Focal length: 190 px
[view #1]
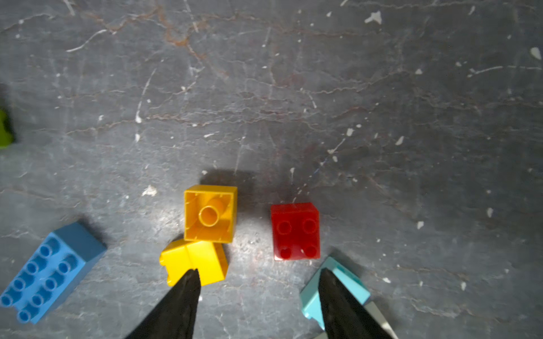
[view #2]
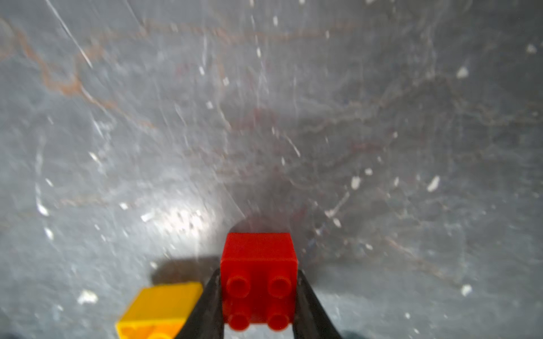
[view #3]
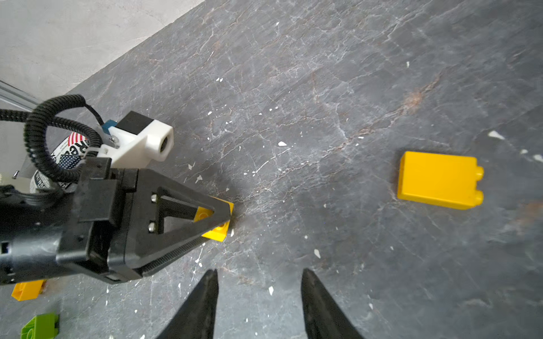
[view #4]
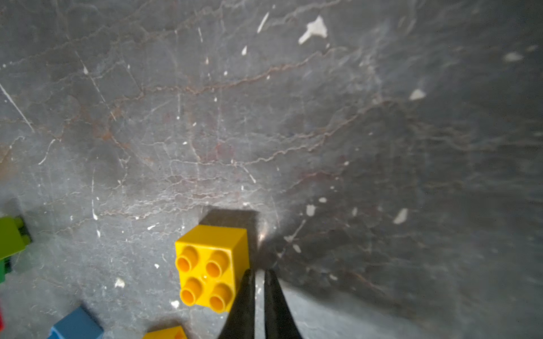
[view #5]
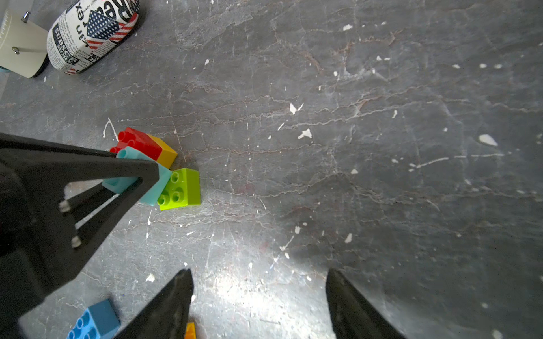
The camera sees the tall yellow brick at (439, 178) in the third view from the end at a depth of 0.13 m.
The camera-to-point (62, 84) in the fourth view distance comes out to 0.13 m.
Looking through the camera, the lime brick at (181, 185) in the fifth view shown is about 0.17 m away.
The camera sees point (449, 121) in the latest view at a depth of 0.13 m.
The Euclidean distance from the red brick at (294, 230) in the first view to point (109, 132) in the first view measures 0.15 m.
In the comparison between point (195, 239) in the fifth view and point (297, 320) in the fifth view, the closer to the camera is point (297, 320) in the fifth view.
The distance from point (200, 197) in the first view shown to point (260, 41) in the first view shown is 0.11 m.
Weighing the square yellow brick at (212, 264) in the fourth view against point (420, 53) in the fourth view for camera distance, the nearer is point (420, 53) in the fourth view.
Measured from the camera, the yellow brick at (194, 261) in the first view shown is 0.14 m away.
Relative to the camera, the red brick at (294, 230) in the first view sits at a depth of 0.13 m.
